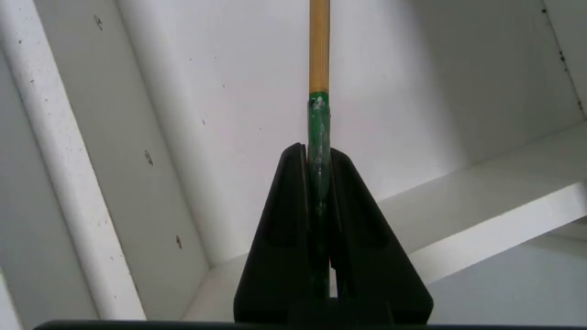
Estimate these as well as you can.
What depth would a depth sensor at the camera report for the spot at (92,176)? The depth of the spot at (92,176) is 13 centimeters.
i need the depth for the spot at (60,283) Seen from the camera, the spot at (60,283) lies at a depth of 12 centimeters.
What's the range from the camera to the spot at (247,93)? In this image, the depth of the spot at (247,93) is roughly 28 centimeters.
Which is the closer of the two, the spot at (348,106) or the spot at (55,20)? Weighing the spot at (348,106) against the spot at (55,20) for camera distance, the nearer is the spot at (55,20).
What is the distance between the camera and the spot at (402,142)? From the lens, the spot at (402,142) is about 28 centimeters away.
